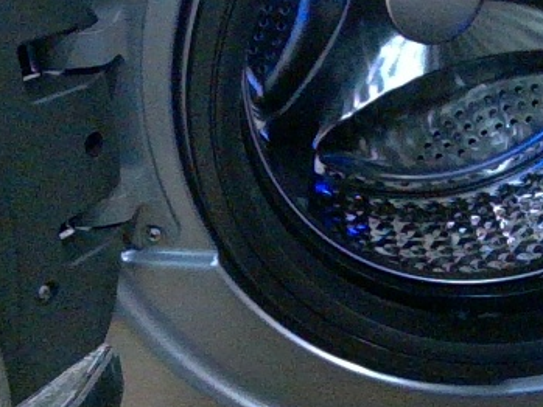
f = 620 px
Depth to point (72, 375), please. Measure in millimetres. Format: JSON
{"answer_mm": 88}
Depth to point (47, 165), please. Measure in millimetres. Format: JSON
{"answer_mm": 269}
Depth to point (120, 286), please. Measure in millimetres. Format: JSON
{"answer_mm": 374}
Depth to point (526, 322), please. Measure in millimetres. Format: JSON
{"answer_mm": 427}
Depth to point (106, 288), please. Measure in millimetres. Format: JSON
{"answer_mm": 337}
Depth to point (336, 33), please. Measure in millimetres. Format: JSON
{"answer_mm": 749}
